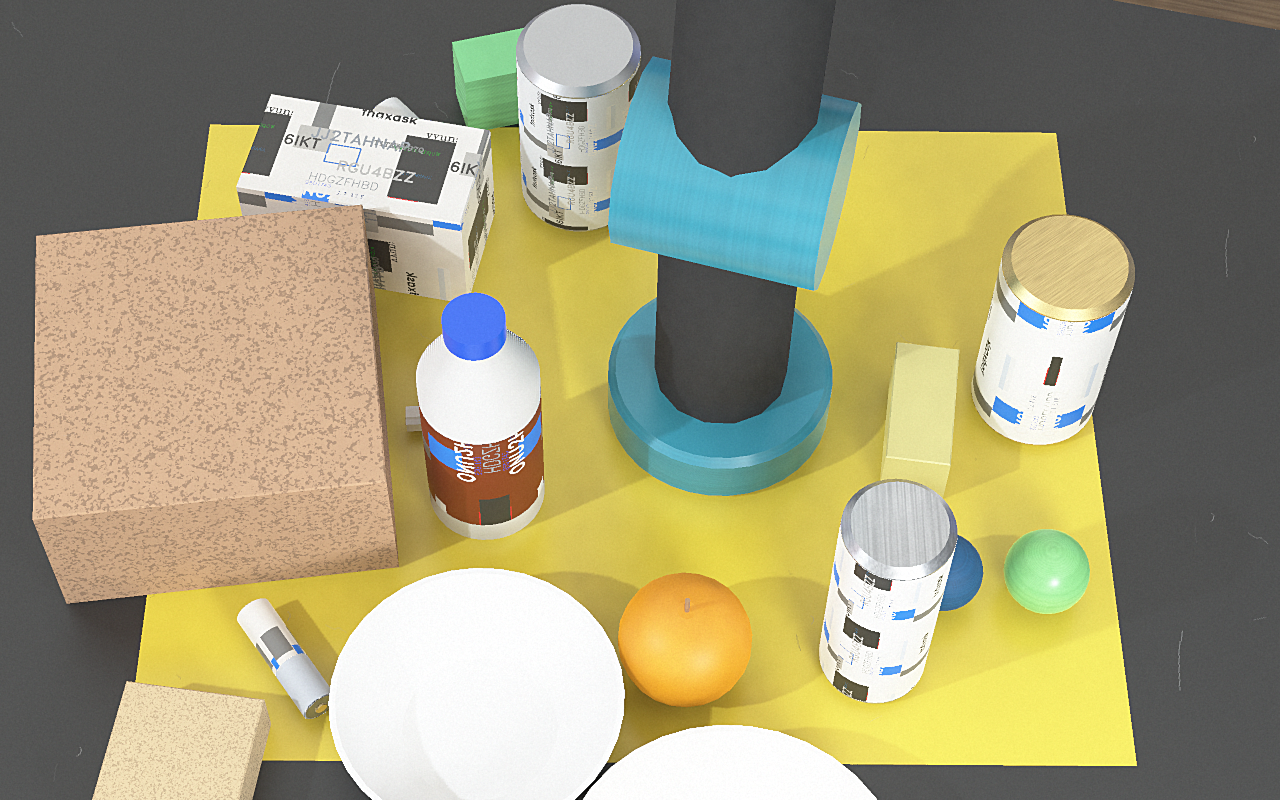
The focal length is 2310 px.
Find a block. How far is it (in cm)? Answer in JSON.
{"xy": [920, 415], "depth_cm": 119.4}
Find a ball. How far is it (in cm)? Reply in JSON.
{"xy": [1046, 571], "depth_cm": 113.8}
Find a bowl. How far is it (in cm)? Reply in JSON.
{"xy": [476, 692], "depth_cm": 113.7}
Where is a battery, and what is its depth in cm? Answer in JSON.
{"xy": [285, 657], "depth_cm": 113.0}
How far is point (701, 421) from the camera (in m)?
1.19
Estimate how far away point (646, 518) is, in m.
1.20
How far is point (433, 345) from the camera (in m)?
1.11
